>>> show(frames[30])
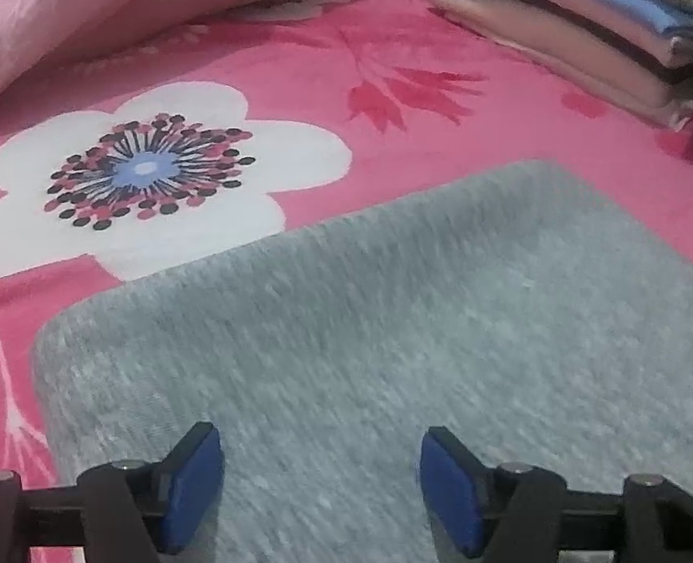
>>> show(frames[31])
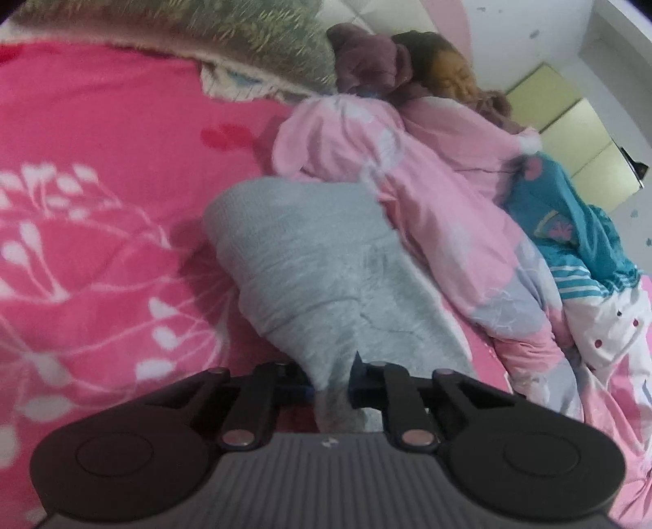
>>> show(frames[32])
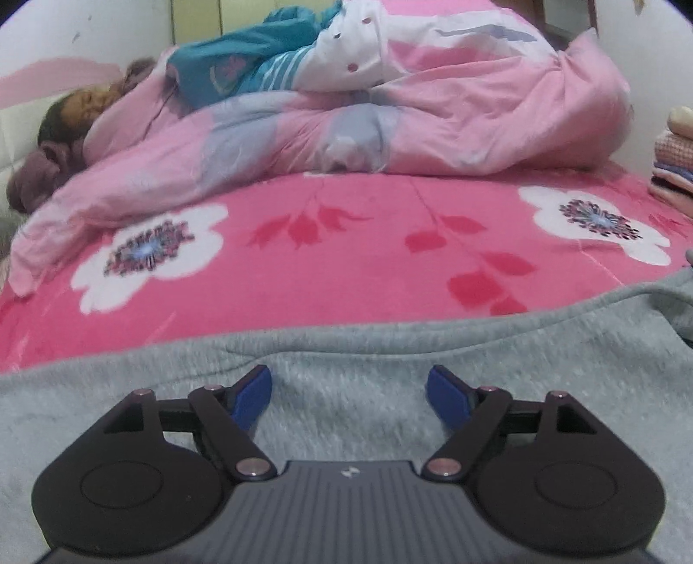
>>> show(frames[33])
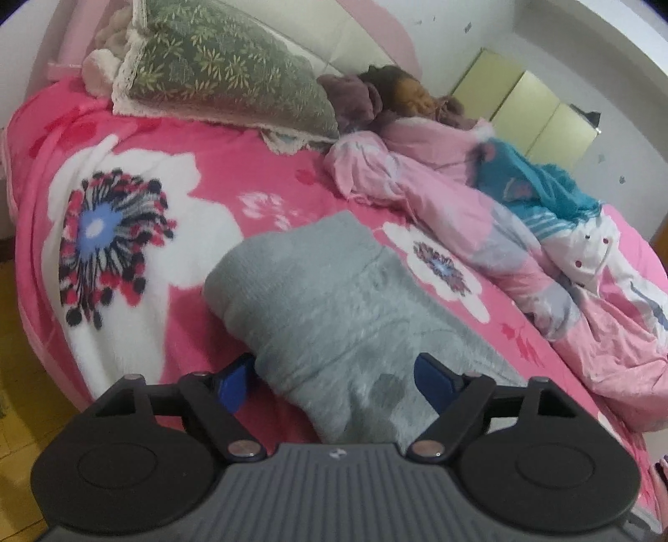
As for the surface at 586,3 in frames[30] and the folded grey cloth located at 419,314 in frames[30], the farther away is the surface at 586,3 in frames[30].
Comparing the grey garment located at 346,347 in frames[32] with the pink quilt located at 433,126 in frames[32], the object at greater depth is the pink quilt.
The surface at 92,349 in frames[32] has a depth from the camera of 197 millimeters.
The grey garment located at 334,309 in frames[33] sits 145 millimeters from the camera.
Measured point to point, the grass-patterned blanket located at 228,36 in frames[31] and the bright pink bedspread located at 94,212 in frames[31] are 263 millimeters apart.
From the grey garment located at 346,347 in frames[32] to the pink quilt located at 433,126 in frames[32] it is 480 millimeters.
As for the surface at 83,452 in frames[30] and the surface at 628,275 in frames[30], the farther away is the surface at 628,275 in frames[30].
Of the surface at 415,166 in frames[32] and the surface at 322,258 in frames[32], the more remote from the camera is the surface at 415,166 in frames[32].
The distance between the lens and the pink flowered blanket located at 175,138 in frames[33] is 295 millimeters.
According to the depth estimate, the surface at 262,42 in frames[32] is 527 millimeters from the camera.
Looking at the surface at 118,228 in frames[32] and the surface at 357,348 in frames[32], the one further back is the surface at 118,228 in frames[32].
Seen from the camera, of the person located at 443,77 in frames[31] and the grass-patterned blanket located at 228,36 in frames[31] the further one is the person.
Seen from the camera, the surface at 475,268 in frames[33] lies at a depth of 632 millimeters.
